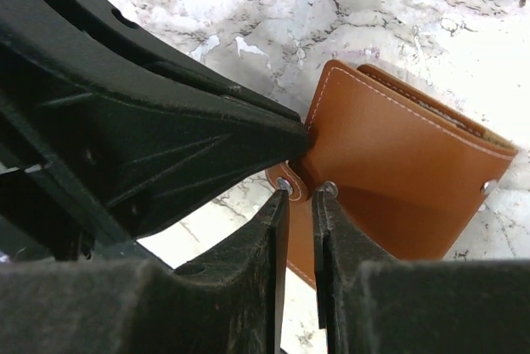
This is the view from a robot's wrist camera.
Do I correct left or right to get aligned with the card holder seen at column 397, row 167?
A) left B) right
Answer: B
